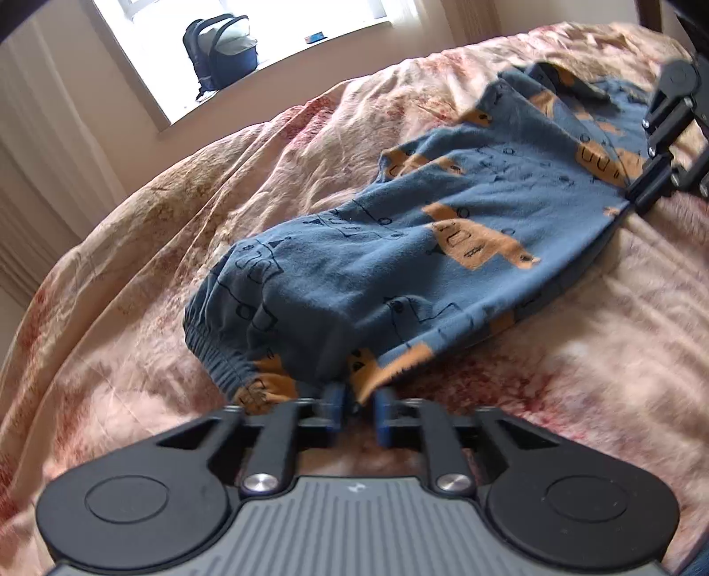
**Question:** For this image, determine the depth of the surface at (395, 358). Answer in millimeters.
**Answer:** 160 mm from the camera.

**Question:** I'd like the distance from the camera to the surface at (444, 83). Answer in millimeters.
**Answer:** 386 mm, roughly.

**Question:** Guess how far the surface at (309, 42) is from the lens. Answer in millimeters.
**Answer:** It's roughly 1381 mm from the lens.

